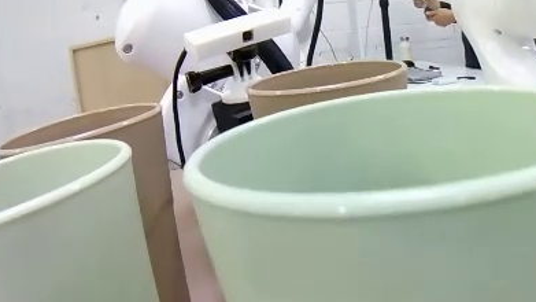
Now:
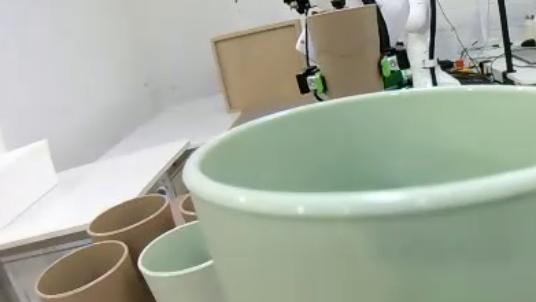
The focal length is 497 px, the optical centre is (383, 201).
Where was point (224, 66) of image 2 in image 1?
[81, 78]
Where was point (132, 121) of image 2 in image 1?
out of view
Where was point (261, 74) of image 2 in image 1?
[120, 89]
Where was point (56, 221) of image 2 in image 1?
out of view
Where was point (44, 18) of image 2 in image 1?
out of view
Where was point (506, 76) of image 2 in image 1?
hidden
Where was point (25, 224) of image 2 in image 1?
out of view
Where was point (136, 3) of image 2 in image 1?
out of view
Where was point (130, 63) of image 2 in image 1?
out of view
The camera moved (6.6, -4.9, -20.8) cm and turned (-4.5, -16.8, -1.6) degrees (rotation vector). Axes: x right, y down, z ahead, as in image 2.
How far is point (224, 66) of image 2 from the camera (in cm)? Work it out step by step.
In image 1: (81, 78)
Lens distortion: too large to triangulate
Depth by eye ~ 221.5 cm
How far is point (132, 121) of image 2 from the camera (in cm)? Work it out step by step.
In image 1: out of view, so can't triangulate
Depth by eye ~ 273.5 cm
